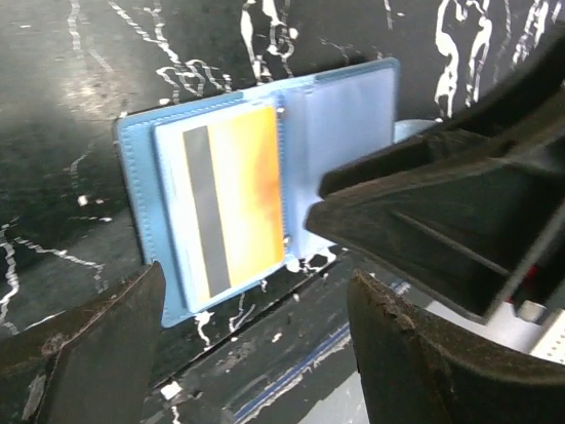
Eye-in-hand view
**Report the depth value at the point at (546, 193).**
0.154 m.

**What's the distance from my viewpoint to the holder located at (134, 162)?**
0.174 m.

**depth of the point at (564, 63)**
0.172 m.

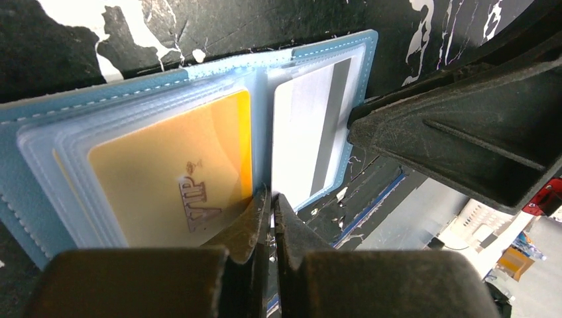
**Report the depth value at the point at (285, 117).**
0.124 m.

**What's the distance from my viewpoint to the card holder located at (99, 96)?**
0.079 m.

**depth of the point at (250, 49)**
0.105 m.

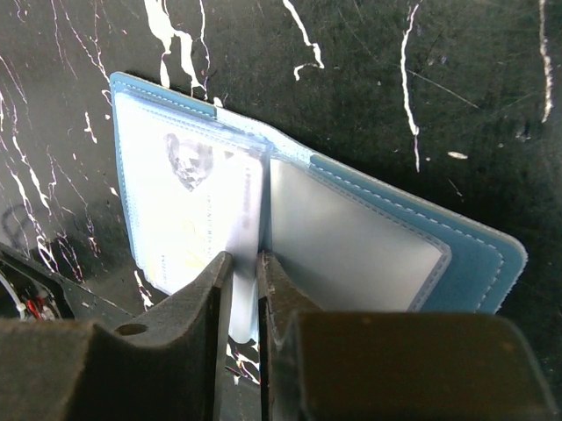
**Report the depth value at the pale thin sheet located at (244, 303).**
0.155 m.

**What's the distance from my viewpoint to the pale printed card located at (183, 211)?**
0.151 m.

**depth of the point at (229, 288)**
0.127 m.

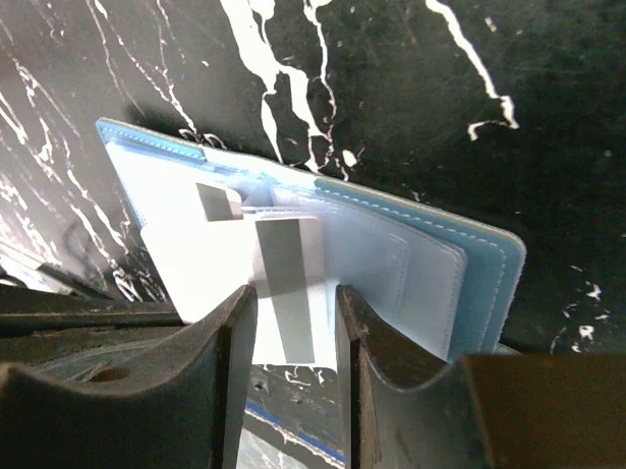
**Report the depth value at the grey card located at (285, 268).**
0.145 m.

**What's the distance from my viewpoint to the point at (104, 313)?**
0.151 m.

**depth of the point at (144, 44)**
0.139 m.

